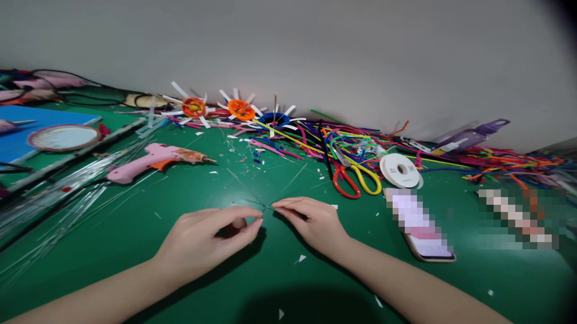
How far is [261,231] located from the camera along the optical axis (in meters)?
0.221

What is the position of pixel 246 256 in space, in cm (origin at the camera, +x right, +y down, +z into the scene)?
(-6.5, 17.4, 19.3)

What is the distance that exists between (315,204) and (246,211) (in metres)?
0.093

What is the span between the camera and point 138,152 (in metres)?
0.281

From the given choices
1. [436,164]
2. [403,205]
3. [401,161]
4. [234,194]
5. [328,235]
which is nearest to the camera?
[328,235]

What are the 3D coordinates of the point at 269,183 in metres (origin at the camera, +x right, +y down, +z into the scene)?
(-0.048, 0.058, 0.285)

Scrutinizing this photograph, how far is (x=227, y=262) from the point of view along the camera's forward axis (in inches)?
7.23

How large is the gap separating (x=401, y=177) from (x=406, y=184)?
24 mm

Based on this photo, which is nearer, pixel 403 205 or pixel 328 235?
pixel 328 235

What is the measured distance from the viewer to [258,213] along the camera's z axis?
171mm

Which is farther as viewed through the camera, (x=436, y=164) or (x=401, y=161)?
(x=436, y=164)

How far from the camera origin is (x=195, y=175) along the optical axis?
27.0cm

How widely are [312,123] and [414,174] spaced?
0.343 meters

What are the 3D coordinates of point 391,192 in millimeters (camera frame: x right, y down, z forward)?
(228, 95, 325)

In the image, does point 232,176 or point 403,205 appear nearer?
point 232,176

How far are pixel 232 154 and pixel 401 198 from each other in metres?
0.417

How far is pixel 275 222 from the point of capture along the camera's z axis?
23.6cm

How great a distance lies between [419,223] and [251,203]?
39.8 centimetres

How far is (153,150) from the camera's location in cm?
26.4

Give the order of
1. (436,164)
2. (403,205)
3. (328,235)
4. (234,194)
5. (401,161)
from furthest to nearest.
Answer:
1. (436,164)
2. (401,161)
3. (403,205)
4. (234,194)
5. (328,235)

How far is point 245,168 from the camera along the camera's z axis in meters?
0.301

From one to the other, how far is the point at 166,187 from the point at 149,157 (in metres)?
0.081

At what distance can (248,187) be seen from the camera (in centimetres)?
27.2
